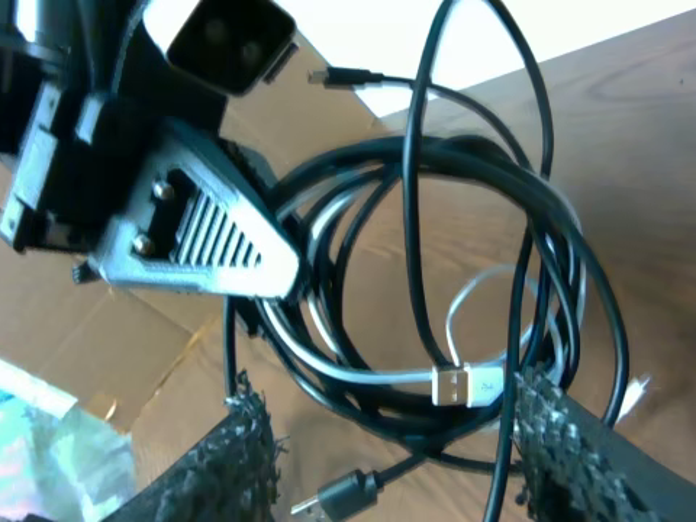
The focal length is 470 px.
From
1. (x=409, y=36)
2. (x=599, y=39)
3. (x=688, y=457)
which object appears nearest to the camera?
(x=688, y=457)

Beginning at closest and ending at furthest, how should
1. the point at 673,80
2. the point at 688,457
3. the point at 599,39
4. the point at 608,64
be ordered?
1. the point at 688,457
2. the point at 673,80
3. the point at 608,64
4. the point at 599,39

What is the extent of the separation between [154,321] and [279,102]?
478mm

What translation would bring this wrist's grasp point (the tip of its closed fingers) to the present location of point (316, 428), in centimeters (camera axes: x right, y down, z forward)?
(-3.5, 12.8, 36.5)

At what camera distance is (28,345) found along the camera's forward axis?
0.798 meters

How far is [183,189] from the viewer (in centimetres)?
17.4

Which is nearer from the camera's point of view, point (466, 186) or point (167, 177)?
point (167, 177)

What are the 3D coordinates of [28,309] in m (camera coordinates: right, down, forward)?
(-0.519, 0.079, 0.795)

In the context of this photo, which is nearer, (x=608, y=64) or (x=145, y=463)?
(x=608, y=64)

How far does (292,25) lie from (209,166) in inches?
2.89

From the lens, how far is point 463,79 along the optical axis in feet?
2.476

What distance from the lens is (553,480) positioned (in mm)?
63

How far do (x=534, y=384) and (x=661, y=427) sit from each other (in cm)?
20.8

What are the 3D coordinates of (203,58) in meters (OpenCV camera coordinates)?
(-0.055, -0.078, 0.184)

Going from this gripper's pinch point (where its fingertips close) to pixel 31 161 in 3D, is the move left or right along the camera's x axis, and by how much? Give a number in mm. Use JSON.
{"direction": "left", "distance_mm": 115}

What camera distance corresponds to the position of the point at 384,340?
47.0 cm

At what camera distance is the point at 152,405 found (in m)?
0.853

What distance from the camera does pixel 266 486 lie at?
95mm

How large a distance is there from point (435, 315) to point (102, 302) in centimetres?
65.1

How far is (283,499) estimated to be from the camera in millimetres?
427

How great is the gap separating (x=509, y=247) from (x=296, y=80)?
26.64 inches

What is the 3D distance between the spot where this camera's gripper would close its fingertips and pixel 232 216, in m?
0.096

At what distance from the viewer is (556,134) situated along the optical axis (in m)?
0.482

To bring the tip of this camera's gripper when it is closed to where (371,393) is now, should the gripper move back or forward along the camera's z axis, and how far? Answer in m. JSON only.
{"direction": "forward", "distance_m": 0.071}

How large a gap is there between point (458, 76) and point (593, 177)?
0.433 m

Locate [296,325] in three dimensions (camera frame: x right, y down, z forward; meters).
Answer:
(-0.017, 0.022, 0.165)
